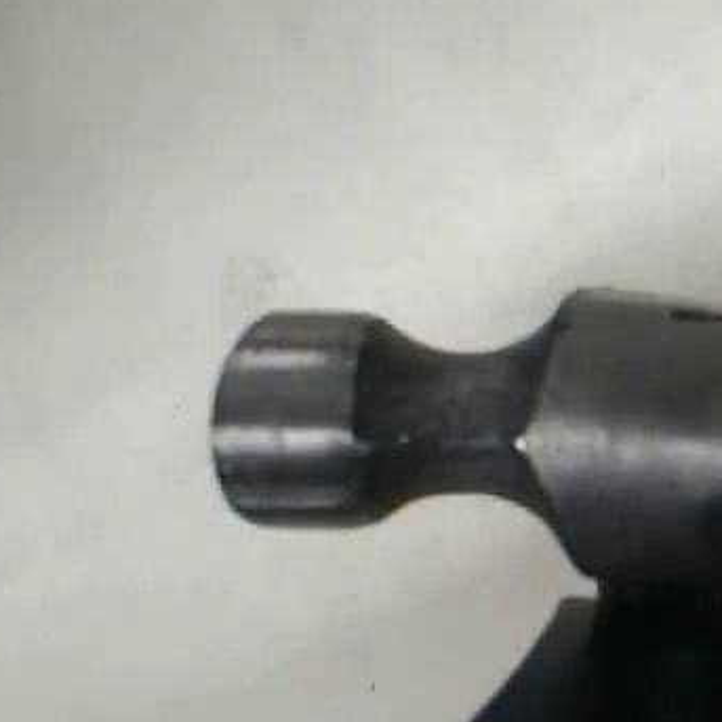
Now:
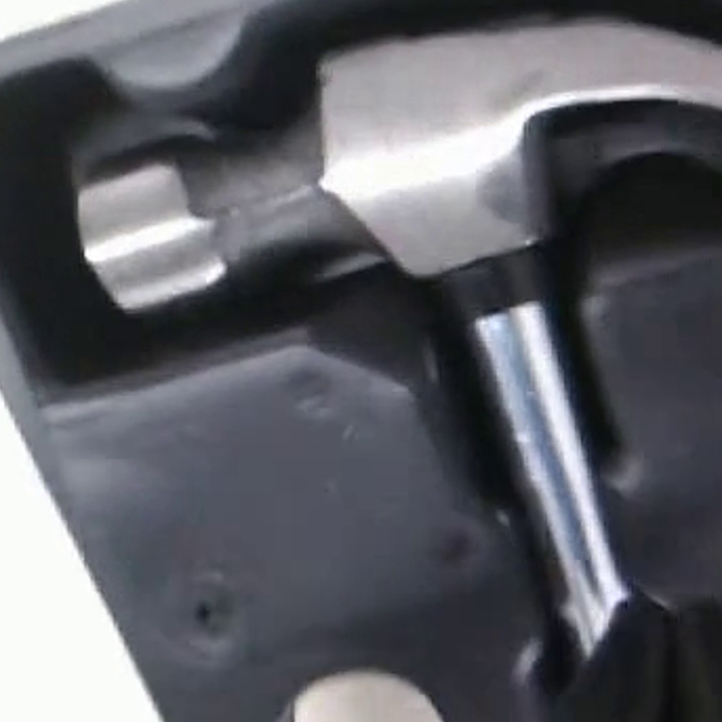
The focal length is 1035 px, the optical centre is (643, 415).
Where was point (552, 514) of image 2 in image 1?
out of view
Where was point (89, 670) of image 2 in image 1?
out of view
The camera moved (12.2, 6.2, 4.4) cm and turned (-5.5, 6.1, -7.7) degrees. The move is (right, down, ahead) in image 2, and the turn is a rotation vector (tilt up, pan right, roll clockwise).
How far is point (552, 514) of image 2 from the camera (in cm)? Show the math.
Match in image 1: out of view, so can't triangulate
Depth by eye ≈ 14.1 cm
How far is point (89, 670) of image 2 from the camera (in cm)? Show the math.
Match in image 1: out of view, so can't triangulate
Depth by eye ≈ 17.3 cm
